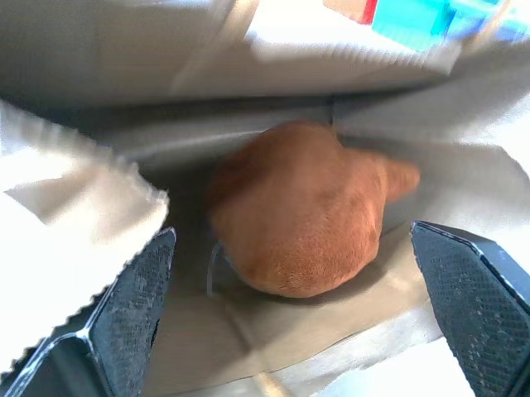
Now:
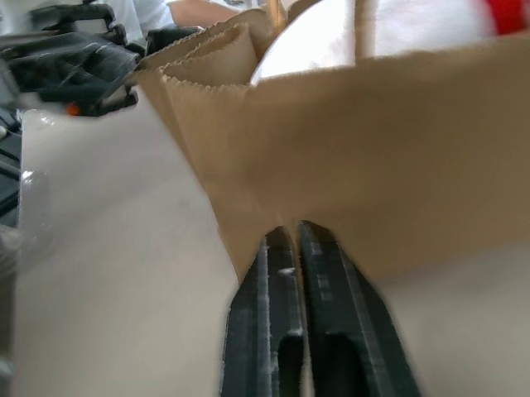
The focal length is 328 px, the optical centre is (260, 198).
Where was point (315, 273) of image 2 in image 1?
on the gripper
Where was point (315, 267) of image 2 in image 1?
on the gripper
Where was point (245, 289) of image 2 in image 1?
on the gripper
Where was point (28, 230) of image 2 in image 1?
out of view
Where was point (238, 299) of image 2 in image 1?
on the gripper
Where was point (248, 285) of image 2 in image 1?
on the gripper
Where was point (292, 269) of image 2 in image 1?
on the gripper
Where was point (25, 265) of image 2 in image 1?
out of view
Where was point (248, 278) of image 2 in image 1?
on the gripper
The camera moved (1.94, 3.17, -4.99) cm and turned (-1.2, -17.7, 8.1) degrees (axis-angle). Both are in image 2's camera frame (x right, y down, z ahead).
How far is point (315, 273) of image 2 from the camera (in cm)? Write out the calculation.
In image 1: it moves with the camera, so can't triangulate
Depth by eye: about 6.9 cm
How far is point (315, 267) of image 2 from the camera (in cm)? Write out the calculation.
In image 1: it moves with the camera, so can't triangulate
Depth by eye: about 7.0 cm
